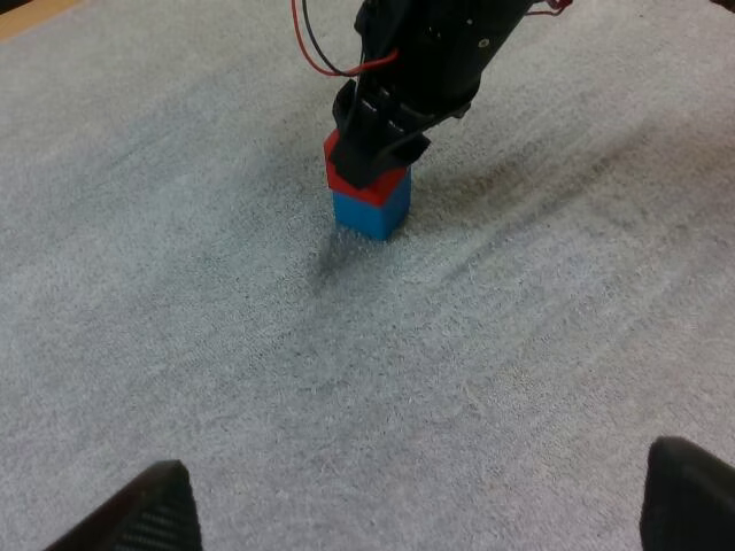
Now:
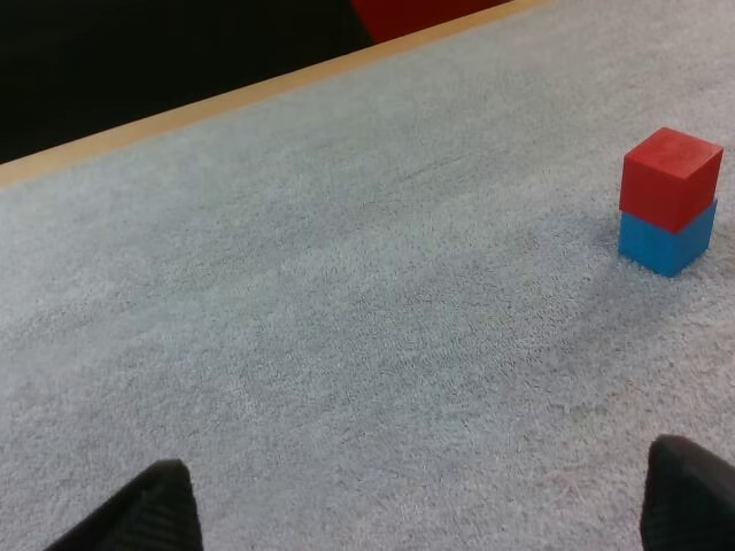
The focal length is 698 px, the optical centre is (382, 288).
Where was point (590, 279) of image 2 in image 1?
[316, 254]
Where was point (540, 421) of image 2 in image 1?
[292, 408]
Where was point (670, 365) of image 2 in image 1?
[392, 327]
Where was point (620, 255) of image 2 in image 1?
[339, 224]
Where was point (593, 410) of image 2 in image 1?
[335, 385]
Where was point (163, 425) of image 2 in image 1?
out of view
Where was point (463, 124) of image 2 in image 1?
[163, 92]
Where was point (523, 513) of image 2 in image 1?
[290, 500]
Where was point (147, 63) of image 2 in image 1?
out of view
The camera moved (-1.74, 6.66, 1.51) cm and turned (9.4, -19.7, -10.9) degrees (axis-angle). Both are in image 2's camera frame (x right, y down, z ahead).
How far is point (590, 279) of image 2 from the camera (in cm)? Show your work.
Same point in image 1: (316, 254)
Lens distortion: small
Without the rotation = (316, 254) rotated by (-9.4, 19.7, 10.9) degrees = (556, 381)
Parallax in y = 381 - 279 = 102 px
Pixels from centre = 381 - 288 = 93 px
Depth = (focal length * move down - pixels from centre * move ahead) / parallax = (698 * 6.66 - 93 * 1.51) / 102 = (4648.68 - 140.43) / 102 = 4508.25 / 102 = 44.2 cm
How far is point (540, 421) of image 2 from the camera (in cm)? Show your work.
Same point in image 1: (292, 408)
Lens distortion: small
Without the rotation = (292, 408) rotated by (-9.4, 19.7, 10.9) degrees = (501, 536)
Parallax in y = 536 - 421 = 115 px
Pixels from centre = 536 - 288 = 248 px
Depth = (focal length * move down - pixels from centre * move ahead) / parallax = (698 * 6.66 - 248 * 1.51) / 115 = (4648.68 - 374.48) / 115 = 4274.2 / 115 = 37.2 cm
